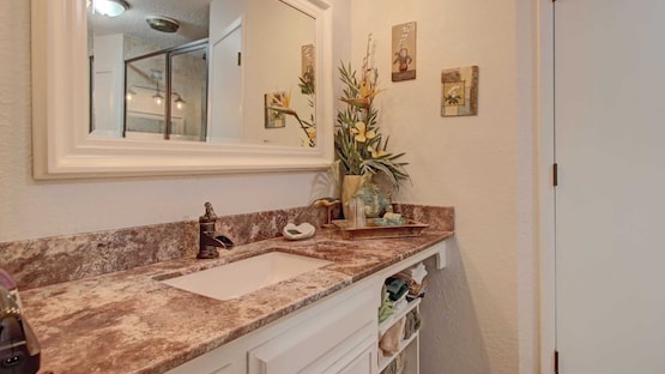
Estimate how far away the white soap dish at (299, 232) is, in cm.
148.5
